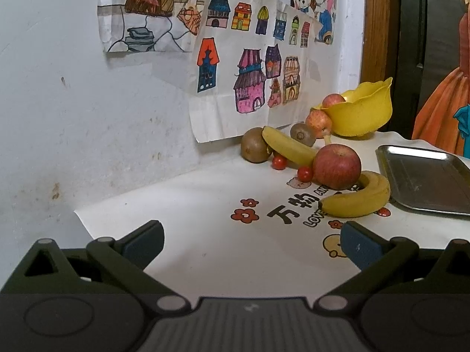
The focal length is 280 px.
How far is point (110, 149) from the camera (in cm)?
30.1
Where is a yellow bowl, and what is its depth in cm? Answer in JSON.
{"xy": [366, 108], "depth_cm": 57.6}
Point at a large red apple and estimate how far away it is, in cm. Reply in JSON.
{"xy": [337, 164], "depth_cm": 37.2}
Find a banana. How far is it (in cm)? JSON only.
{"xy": [362, 202], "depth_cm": 31.7}
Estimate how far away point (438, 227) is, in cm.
29.3
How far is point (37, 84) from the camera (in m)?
0.208
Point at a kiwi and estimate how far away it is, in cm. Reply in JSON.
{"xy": [254, 149], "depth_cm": 44.8}
